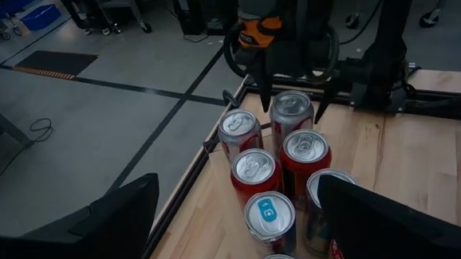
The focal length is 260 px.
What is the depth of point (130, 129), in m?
2.175
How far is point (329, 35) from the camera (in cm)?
32.1
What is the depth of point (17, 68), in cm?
359.6
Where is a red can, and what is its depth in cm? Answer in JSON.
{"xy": [255, 167], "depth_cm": 32.0}
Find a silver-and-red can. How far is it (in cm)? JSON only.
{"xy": [292, 111], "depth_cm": 36.9}
